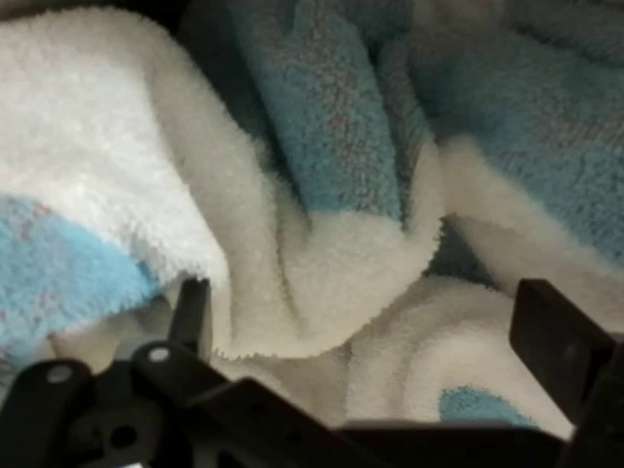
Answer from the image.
Is point (497, 18) less than 70 millimeters away from where the picture was taken?
Options: Yes | No
No
Which is at a greater distance from the camera, point (528, 405) or point (82, 157)?
Options: point (528, 405) | point (82, 157)
point (528, 405)
What's the depth to point (167, 248)?
Options: 77 millimeters | 140 millimeters
140 millimeters
Depth of point (573, 85) from the viewer?
Options: 151 millimeters | 75 millimeters
151 millimeters
What is the distance between the camera and point (574, 205)?
Options: 145 millimeters | 85 millimeters
145 millimeters
I'd like the distance from the camera to point (287, 355).
Options: 183 millimeters | 436 millimeters | 282 millimeters | 673 millimeters
183 millimeters
